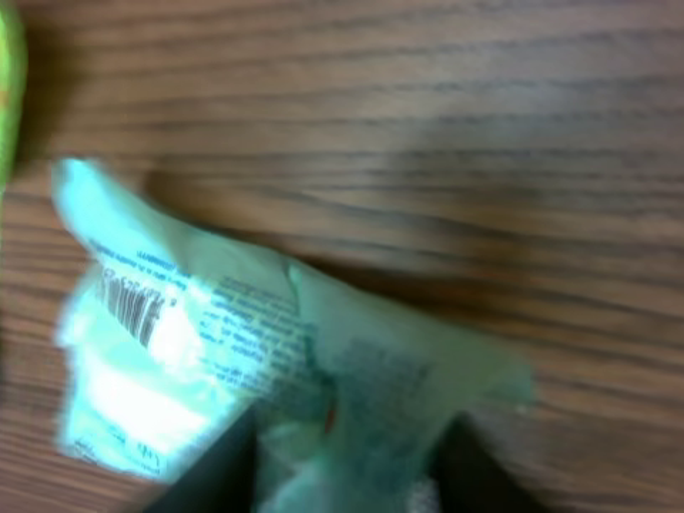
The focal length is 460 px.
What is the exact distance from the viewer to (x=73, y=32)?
0.447ft

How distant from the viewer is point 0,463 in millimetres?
166

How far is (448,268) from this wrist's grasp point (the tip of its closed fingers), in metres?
0.050

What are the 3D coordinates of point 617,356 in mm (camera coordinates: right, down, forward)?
(70, 26, 116)

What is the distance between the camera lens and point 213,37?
5.02 inches

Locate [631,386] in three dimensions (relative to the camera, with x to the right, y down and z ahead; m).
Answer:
(0.074, 0.033, 0.117)

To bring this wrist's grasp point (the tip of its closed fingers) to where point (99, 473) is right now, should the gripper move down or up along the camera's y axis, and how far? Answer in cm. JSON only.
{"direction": "down", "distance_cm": 4.0}

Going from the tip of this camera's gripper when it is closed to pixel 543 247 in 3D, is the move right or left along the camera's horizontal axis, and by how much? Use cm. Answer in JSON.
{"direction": "right", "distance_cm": 5.1}

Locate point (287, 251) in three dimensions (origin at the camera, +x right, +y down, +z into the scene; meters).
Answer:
(-0.015, -0.001, 0.131)

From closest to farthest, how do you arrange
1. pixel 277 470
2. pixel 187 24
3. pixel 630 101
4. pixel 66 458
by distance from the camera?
pixel 277 470 < pixel 630 101 < pixel 187 24 < pixel 66 458

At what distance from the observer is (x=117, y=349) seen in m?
0.105

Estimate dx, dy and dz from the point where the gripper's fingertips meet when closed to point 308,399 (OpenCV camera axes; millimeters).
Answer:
(-6, -8, -9)

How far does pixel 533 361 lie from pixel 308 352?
6.7 cm

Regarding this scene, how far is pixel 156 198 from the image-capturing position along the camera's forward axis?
13.8 cm

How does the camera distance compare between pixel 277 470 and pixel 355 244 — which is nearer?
pixel 277 470

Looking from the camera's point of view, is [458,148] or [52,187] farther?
[52,187]

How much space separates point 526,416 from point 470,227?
0.053 m

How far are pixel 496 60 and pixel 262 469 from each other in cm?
10.6

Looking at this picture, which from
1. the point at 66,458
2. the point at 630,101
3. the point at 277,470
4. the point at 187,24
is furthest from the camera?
the point at 66,458

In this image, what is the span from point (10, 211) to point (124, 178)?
0.147ft

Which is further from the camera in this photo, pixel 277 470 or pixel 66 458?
pixel 66 458

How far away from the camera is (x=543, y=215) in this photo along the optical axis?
0.115 meters

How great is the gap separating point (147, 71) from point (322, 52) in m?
0.052

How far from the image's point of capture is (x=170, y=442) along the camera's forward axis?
10.1 cm

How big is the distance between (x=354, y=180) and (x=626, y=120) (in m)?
0.067

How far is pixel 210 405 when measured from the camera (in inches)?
3.82

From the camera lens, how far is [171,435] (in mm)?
101
